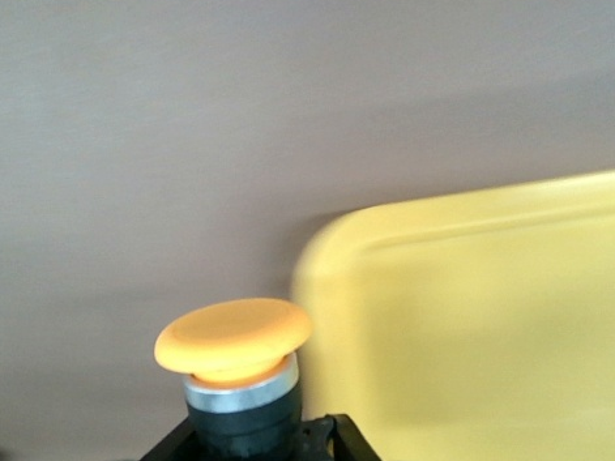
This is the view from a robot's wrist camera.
### How long is the yellow-orange cap at its longest point? Reply in plain English.
Measured end to end, the yellow-orange cap is approximately 38 mm.

### i need the depth for the yellow tray
Reply in plain English.
From where the picture was taken, the yellow tray is about 246 mm away.

